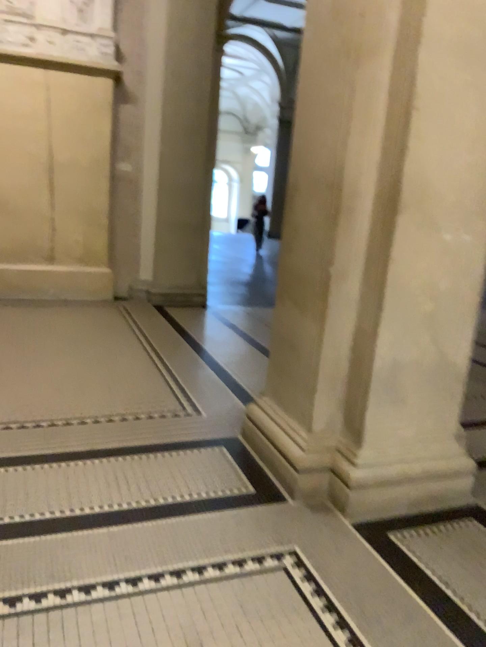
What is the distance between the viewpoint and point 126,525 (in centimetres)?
226

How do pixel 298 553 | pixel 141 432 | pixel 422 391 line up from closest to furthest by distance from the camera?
pixel 298 553
pixel 422 391
pixel 141 432

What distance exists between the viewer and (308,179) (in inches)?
104

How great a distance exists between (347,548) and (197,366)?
7.78ft

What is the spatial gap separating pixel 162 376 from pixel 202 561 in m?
2.16

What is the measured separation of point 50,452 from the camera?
2.83m

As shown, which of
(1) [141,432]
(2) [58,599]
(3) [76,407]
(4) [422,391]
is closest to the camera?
(2) [58,599]

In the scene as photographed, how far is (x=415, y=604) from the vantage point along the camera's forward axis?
1.95 meters

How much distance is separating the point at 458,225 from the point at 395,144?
46 cm

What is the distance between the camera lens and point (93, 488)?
252 centimetres

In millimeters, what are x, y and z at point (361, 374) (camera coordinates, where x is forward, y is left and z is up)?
(2482, -536, -239)

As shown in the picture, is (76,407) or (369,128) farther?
(76,407)

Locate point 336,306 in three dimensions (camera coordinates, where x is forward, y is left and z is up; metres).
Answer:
(2.49, -0.42, 0.07)

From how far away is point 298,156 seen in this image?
2.78 m

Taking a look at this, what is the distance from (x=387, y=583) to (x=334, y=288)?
1.22m

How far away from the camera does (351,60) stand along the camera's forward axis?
227cm

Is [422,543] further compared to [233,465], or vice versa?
[233,465]

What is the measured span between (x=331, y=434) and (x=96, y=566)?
1.22 metres

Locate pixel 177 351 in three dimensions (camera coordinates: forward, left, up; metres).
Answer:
(4.75, 0.58, -0.26)

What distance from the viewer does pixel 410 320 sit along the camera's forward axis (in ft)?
8.00

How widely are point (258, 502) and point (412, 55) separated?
80.3 inches

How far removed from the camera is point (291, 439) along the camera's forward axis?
2.67 m

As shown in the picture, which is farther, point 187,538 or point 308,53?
point 308,53
